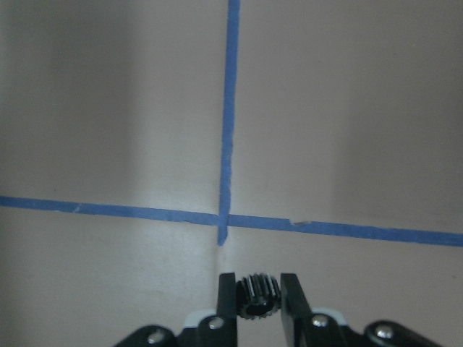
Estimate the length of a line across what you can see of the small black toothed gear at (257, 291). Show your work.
Physical span ≈ 2.1 cm
Opposite edges: (257, 273), (259, 318)
Apparent span = √((259 − 257)² + (318 − 273)²) = 45 px
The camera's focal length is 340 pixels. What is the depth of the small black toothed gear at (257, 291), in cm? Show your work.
Distance = focal length × physical span ÷ apparent span = 340 × 2.1 ÷ 45 = 15.9 cm
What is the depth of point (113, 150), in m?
0.301
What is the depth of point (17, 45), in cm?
31.6
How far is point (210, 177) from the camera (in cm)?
28.4
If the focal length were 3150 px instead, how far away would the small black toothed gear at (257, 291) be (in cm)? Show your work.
Distance = focal length × physical span ÷ apparent span = 3150 × 2.1 ÷ 45 = 147.0 cm
